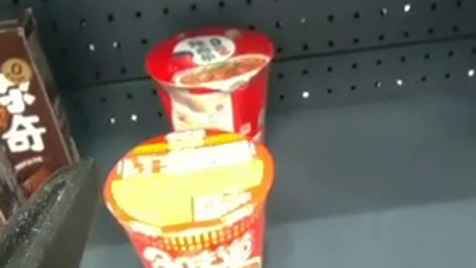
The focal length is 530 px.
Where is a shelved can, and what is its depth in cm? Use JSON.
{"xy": [189, 183], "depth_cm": 28.6}
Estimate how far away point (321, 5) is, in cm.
47.1
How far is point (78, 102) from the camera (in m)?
0.494
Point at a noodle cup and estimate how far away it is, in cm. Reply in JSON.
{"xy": [207, 65], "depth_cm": 39.3}
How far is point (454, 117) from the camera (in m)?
0.504
